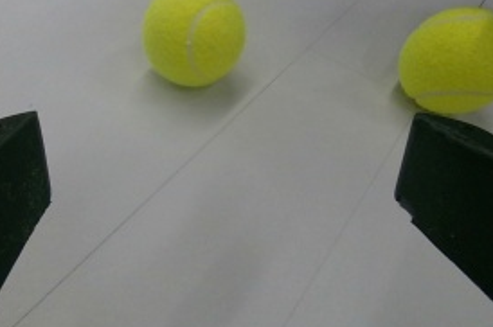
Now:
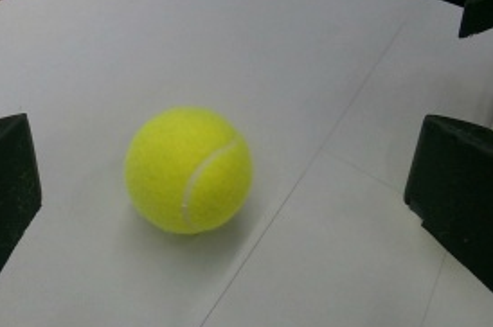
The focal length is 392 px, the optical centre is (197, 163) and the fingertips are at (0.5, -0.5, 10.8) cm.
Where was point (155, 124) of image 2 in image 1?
out of view
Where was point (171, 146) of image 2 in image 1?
out of view
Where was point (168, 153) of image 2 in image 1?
[177, 0]
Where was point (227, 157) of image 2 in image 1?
[224, 9]
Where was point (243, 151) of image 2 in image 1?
[238, 11]
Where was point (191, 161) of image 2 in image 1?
[195, 6]
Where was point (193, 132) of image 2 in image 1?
out of view
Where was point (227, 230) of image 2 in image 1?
[225, 90]
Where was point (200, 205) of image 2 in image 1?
[201, 43]
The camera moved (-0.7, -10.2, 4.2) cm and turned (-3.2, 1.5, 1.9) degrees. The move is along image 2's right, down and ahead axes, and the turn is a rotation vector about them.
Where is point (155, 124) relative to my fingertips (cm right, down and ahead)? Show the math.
Match in image 1: out of view, so can't triangulate
Depth by eye: about 19.0 cm
Right of the camera = (x - centre x) * depth / focal length = (155 - 197) * 19.0 / 392 = -2.0 cm
Down from the camera = (y - centre y) * depth / focal length = (124 - 163) * 19.0 / 392 = -1.9 cm
From the fingertips = (right, down, depth) - fingertips = (-2.0, -1.9, 19.0) - (0.5, -0.5, 10.8) = (-2.5, -1.4, 8.2) cm
Would the fingertips close on that exact spot? no
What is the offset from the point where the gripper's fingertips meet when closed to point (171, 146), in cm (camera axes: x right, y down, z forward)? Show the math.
Match in image 1: out of view, so can't triangulate
Depth by eye: about 17.9 cm
Right of the camera = (x - centre x) * depth / focal length = (171 - 197) * 17.9 / 392 = -1.2 cm
Down from the camera = (y - centre y) * depth / focal length = (146 - 163) * 17.9 / 392 = -0.8 cm
From the fingertips = (right, down, depth) - fingertips = (-1.2, -0.8, 17.9) - (0.5, -0.5, 10.8) = (-1.7, -0.3, 7.1) cm
Would the fingertips close on that exact spot? no
